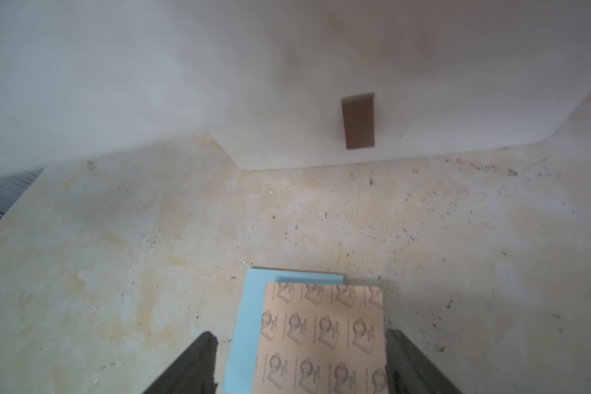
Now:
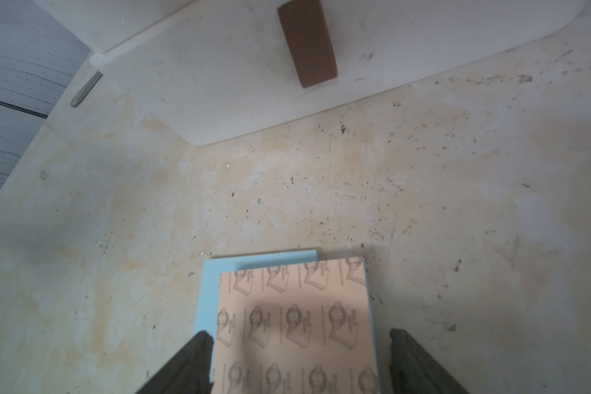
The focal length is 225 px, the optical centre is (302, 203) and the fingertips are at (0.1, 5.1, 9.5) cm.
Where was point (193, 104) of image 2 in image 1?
[255, 143]
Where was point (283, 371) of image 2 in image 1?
[314, 364]
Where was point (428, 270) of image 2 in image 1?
[428, 304]
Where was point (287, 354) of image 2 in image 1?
[318, 352]
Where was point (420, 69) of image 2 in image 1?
[435, 149]
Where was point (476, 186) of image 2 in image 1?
[468, 247]
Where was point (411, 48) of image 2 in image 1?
[431, 136]
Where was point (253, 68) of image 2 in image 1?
[311, 128]
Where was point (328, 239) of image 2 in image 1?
[352, 268]
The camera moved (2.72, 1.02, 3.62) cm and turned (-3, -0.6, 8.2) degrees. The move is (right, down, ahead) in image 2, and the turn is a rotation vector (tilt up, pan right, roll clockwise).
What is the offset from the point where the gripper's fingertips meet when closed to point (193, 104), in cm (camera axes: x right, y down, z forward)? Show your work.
Same point in image 1: (255, 143)
Lens distortion: small
With the camera's turn undone = (255, 143) rotated by (3, 0.6, -8.2) degrees = (248, 138)
Parallax in x = 248 - 193 = 55 px
Pixels from centre = 248 - 302 = -54 px
Depth = (focal length * move right - pixels from centre * move ahead) / parallax = (225 * 2.72 - (-54) * 3.62) / 55 = (612 - (-195.48)) / 55 = 807.48 / 55 = 14.7 cm
Right of the camera ~ -7.1 cm
Down from the camera ~ -6.1 cm
From the fingertips = (right, down, depth) - fingertips = (-7.1, -6.1, 14.7) - (0.1, 5.1, 9.5) = (-7.2, -11.2, 5.2) cm
Is that point where the fingertips would close? no
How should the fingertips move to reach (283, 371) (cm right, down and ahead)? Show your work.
Same point in image 1: (314, 364)
Lens distortion: small
With the camera's turn undone = (314, 364) rotated by (3, 0.6, -8.2) degrees = (337, 344)
Parallax in x = 337 - 283 = 54 px
Pixels from centre = 337 - 302 = 35 px
Depth = (focal length * move right - pixels from centre * move ahead) / parallax = (225 * 2.72 - 35 * 3.62) / 54 = (612 - 126.7) / 54 = 485.3 / 54 = 9.0 cm
Right of the camera ~ -0.8 cm
Down from the camera ~ 6.2 cm
From the fingertips = (right, down, depth) - fingertips = (-0.8, 6.2, 9.0) - (0.1, 5.1, 9.5) = (-0.9, 1.1, -0.5) cm
Is that point where the fingertips would close? yes
